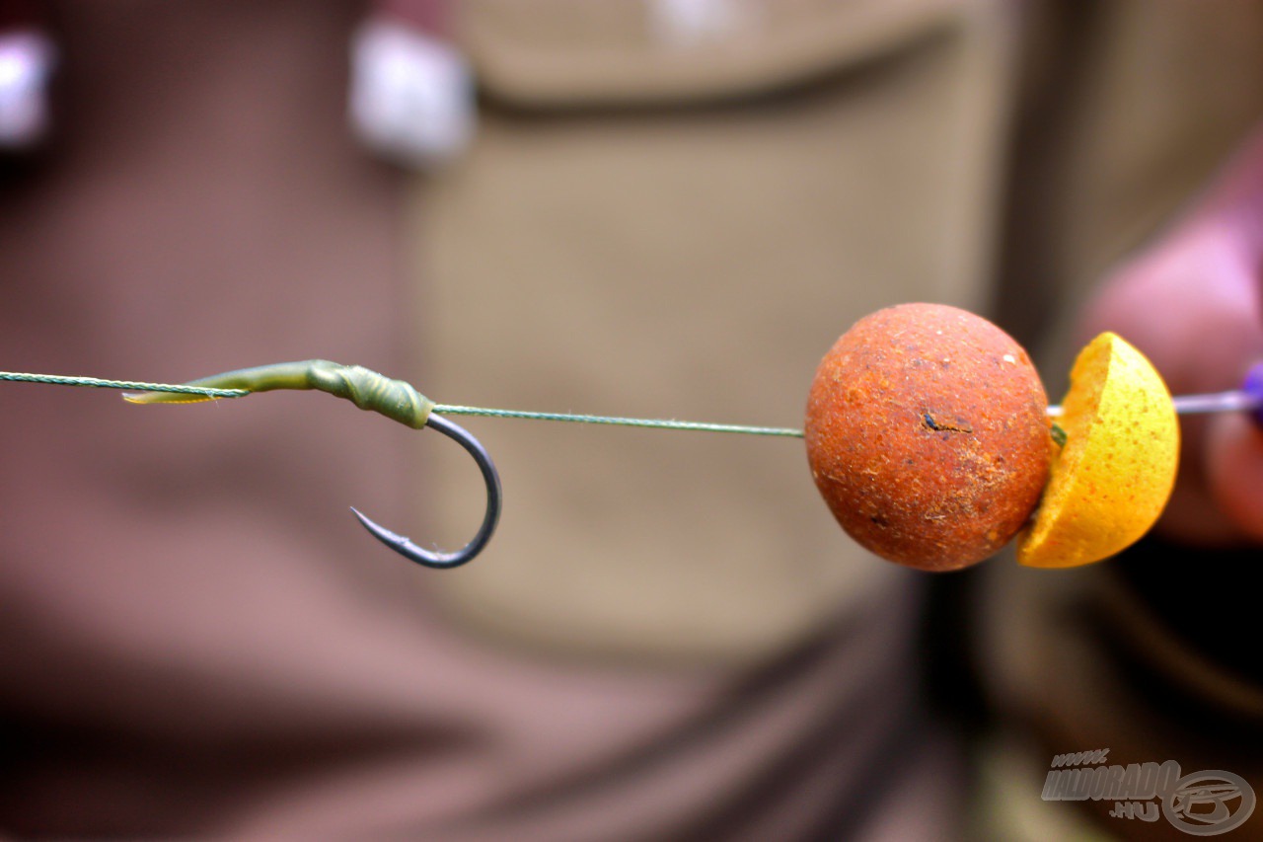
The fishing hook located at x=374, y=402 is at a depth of 8.0 cm.
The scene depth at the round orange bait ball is 8.0 cm.
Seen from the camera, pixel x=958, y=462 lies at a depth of 7.9 cm.
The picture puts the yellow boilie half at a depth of 8.1 cm.
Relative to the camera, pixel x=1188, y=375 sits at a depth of 11.9 cm.
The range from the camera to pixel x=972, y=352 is 8.1 cm.
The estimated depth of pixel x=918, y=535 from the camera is 8.1 cm.
